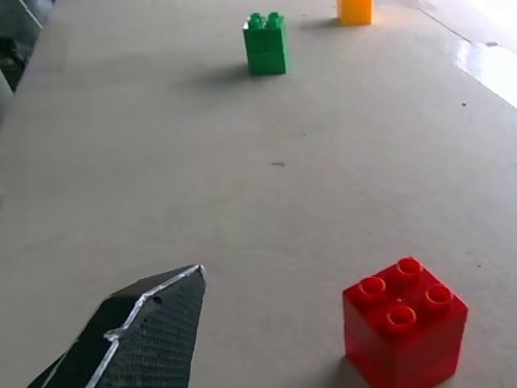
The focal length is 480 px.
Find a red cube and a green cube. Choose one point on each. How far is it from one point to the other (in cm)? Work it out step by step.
Red cube: at (406, 317), depth ≈ 15.4 cm
Green cube: at (264, 36), depth ≈ 37.0 cm
Offset in the image plane ≈ 19.0 cm
Depth offset = 37.0 - 15.4 = 21.6 cm
Total distance = √(offset in the image plane² + depth offset²) = √(19.0² + 21.6²) = 28.8 cm
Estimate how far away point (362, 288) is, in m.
0.162
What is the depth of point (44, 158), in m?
0.312
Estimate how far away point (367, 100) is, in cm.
35.0
